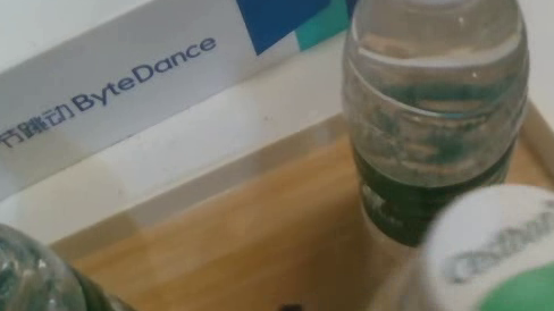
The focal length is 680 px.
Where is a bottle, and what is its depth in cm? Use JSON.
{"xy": [437, 59], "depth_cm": 18.5}
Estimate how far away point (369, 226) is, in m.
0.313
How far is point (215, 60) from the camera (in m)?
0.356
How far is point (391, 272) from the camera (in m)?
0.319
